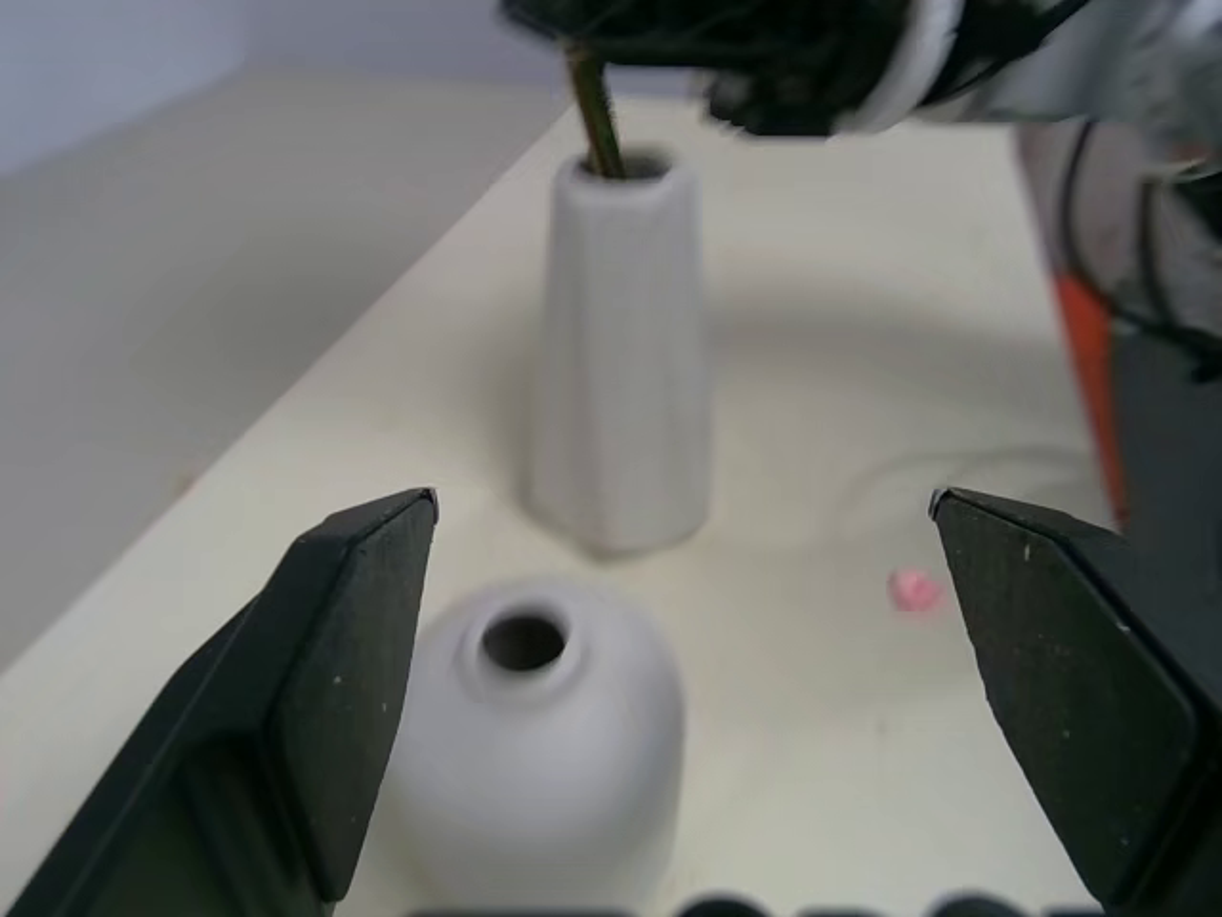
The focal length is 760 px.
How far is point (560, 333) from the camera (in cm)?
24.7
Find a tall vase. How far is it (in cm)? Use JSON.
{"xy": [621, 476], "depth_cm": 26.8}
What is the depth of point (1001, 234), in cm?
50.4
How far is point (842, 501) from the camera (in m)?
0.32
